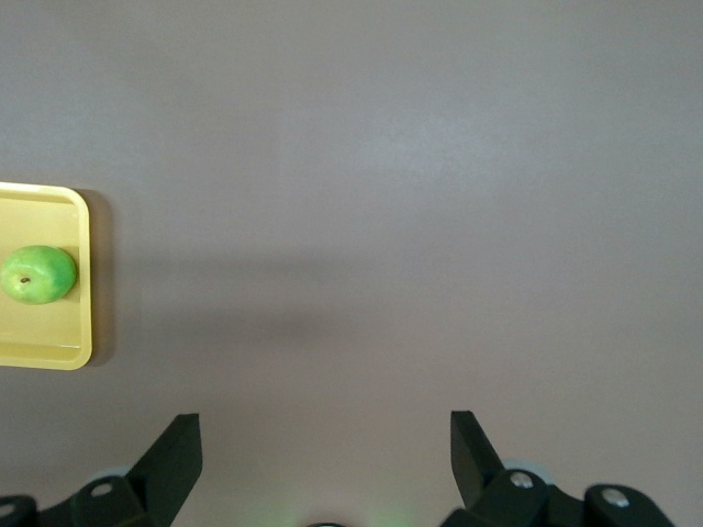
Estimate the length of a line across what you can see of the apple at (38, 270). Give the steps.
Actual span ≈ 7.7 cm
Opposite edges: (38, 245), (38, 303)
Span in the image = 303 - 245 = 58 px
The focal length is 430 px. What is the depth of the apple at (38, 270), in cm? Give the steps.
Depth = focal length × actual span / span in the image = 430 × 7.7 / 58 = 57.1 cm
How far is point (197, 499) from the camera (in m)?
0.68
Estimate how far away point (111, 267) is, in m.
0.62
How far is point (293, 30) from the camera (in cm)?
56.2
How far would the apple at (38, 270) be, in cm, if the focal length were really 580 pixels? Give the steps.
Depth = focal length × actual span / span in the image = 580 × 7.7 / 58 = 77.0 cm
